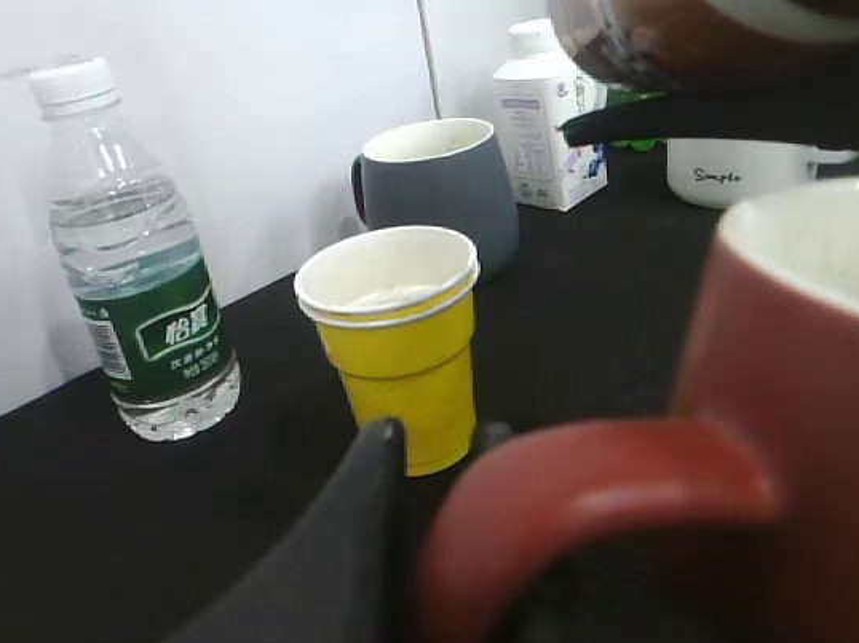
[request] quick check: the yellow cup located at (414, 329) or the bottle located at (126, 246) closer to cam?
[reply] The yellow cup
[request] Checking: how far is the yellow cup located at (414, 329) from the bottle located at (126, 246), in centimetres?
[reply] Approx. 13.7 cm
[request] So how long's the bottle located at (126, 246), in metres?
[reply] Approx. 0.172 m
